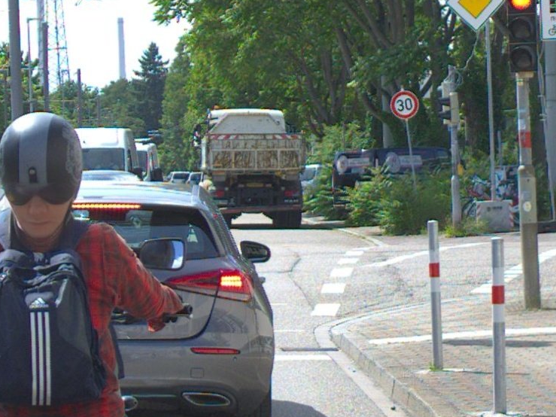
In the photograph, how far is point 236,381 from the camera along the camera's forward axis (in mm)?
13224

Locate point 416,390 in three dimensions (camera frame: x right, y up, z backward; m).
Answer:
(0.91, -1.19, -17.04)

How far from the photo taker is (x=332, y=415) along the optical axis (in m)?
16.0

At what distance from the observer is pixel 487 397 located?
15755mm

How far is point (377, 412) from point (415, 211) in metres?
38.7

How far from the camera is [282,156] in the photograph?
65.1 metres

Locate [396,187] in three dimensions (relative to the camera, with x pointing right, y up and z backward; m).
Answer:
(2.97, 0.52, -64.90)

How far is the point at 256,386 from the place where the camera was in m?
13.2

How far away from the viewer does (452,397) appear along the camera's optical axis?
15861 mm

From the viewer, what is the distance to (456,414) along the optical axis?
14849 millimetres

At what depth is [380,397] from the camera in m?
17.4

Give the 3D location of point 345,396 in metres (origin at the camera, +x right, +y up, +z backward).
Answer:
(0.45, -1.25, -17.28)

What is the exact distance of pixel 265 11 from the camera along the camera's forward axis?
253ft
